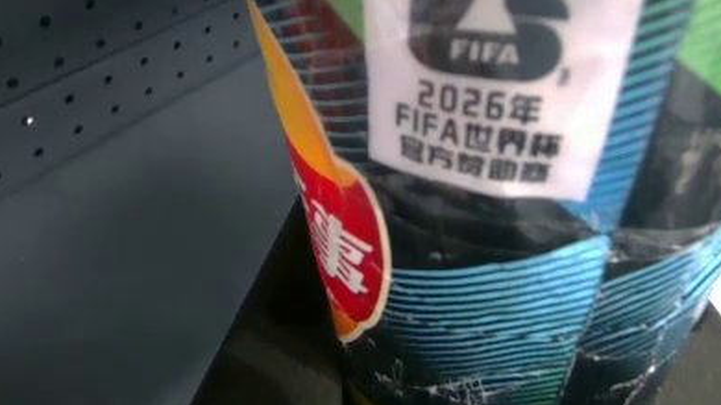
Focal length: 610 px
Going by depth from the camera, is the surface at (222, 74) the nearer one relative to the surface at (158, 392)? no
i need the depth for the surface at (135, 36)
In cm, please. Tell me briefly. 36 centimetres.
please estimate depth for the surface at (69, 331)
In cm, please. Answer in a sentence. I'd estimate 30 centimetres.
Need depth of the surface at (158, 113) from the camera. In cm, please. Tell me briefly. Approximately 41 centimetres.
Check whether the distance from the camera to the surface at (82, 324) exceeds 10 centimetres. yes
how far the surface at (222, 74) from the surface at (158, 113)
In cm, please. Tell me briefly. 6 centimetres or so.
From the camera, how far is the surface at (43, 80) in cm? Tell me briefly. Maybe 33 centimetres.
